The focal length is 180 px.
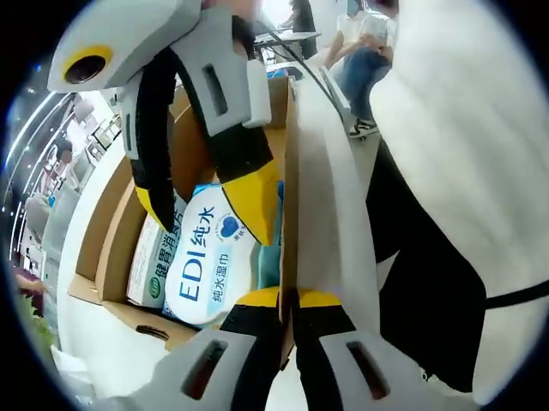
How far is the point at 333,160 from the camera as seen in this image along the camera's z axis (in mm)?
225

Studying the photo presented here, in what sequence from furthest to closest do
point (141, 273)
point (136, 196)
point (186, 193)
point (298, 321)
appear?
point (186, 193), point (136, 196), point (141, 273), point (298, 321)

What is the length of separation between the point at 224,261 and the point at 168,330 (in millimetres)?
67

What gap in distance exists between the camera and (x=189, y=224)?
0.438ft

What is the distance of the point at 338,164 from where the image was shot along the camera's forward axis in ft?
0.721

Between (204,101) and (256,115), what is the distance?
0.084ft

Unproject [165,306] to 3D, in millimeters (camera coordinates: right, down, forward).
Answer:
(-98, 81, 113)

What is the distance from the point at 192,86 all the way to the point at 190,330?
147 millimetres

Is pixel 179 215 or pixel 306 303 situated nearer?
pixel 306 303

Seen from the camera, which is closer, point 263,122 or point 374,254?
point 263,122

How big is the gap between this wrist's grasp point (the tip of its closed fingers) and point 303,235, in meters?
0.067

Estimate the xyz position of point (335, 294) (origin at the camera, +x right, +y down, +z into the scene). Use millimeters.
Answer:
(47, 77, 147)

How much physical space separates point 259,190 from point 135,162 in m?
0.099

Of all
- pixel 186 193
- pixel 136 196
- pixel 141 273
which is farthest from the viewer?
pixel 186 193

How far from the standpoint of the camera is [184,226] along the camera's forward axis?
0.134 m

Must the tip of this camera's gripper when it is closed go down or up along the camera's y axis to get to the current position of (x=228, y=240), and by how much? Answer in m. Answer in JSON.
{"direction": "up", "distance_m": 0.029}

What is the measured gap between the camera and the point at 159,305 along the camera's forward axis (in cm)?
12.1

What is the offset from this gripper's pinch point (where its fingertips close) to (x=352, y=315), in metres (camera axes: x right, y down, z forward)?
(0.064, 0.044, 0.010)

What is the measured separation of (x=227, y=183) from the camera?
0.081 meters

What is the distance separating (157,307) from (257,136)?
16.4 centimetres

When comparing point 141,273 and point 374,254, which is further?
point 374,254

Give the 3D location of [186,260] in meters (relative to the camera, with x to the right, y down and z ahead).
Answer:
(-0.072, 0.038, 0.118)

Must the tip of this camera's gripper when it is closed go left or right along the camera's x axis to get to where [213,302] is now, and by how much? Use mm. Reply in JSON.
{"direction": "left", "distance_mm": 43}

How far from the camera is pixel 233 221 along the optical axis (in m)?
0.128

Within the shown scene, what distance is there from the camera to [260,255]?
4.66 inches

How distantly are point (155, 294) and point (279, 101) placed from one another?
278 mm

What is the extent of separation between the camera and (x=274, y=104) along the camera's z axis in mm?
234
